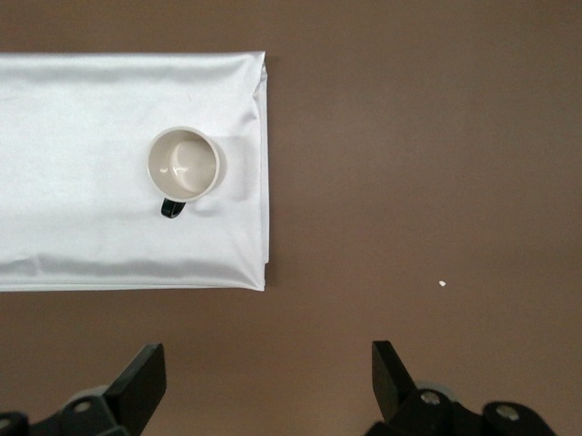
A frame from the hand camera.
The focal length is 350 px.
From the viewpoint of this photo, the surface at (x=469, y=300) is 562 millimetres away.
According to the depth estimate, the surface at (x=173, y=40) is 500 millimetres from the camera.
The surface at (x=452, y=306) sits 563 millimetres from the camera.
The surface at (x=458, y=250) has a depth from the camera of 549 millimetres.
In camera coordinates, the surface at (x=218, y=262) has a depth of 540 millimetres.
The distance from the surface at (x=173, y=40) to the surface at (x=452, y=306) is 587 millimetres.
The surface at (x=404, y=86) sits 512 millimetres from the camera.
